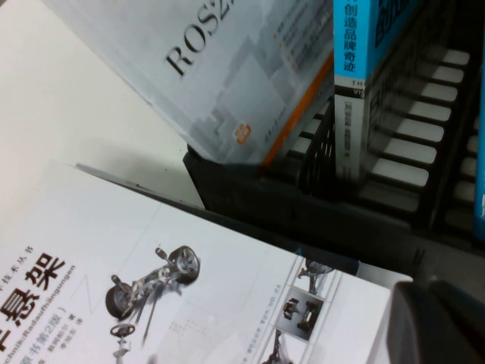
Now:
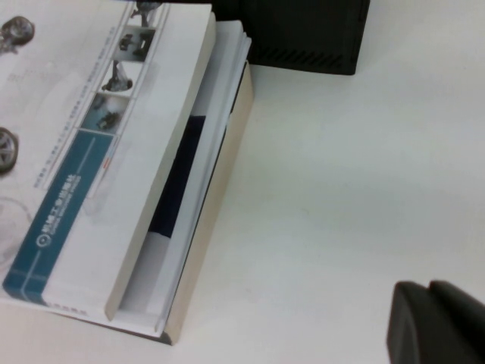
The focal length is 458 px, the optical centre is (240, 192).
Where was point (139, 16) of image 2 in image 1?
[307, 278]
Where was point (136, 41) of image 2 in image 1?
[301, 310]
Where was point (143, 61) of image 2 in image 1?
[307, 340]
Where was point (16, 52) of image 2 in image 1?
[180, 293]
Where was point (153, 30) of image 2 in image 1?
[321, 301]
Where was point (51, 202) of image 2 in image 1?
out of view
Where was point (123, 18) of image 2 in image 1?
[290, 276]
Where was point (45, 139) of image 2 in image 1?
out of view
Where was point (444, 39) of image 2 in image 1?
out of view
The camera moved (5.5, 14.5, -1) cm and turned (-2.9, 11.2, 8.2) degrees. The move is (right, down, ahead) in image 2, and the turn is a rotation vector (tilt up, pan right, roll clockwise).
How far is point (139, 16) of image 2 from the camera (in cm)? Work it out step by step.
Same point in image 1: (307, 278)
Lens distortion: small
With the camera's turn undone = (307, 278) rotated by (2.9, -11.2, -8.2) degrees = (227, 249)
Disparity in y = 249 - 16 = 233 px
Pixels from centre = 249 - 192 = 57 px
Depth = (focal length · move down - pixels from centre · move ahead) / disparity = (458 · 14.5 - 57 · (-1)) / 233 = (6641 - (-57)) / 233 = 6698 / 233 = 28.7 cm
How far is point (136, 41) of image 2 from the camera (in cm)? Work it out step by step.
Same point in image 1: (301, 310)
Lens distortion: small
With the camera's turn undone = (301, 310) rotated by (2.9, -11.2, -8.2) degrees = (225, 281)
Disparity in y = 281 - 41 = 240 px
Pixels from centre = 281 - 192 = 89 px
Depth = (focal length · move down - pixels from centre · move ahead) / disparity = (458 · 14.5 - 89 · (-1)) / 240 = (6641 - (-89)) / 240 = 6730 / 240 = 28.0 cm
